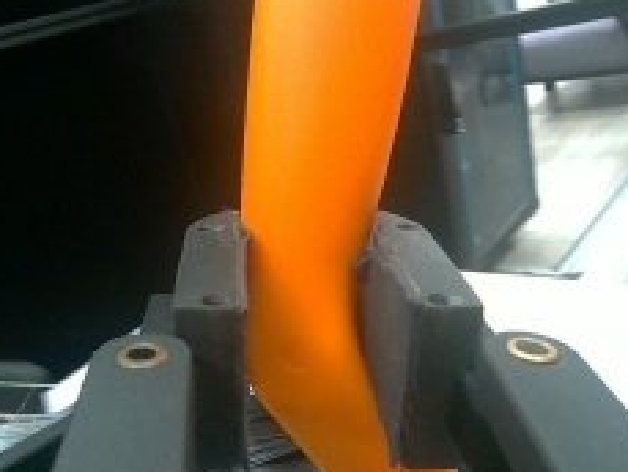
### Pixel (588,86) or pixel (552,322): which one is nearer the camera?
Pixel (552,322)

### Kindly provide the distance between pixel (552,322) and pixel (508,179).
About 1664 mm

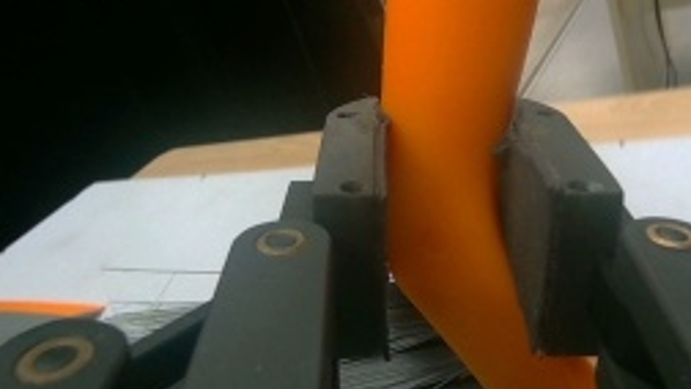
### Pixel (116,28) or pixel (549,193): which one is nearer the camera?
Pixel (549,193)

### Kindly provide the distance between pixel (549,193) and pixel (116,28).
About 1606 mm

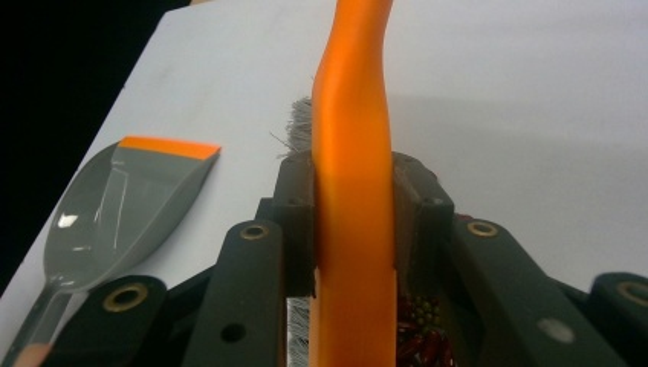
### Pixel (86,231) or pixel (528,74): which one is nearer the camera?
Pixel (528,74)

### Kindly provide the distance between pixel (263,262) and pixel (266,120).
About 213 mm

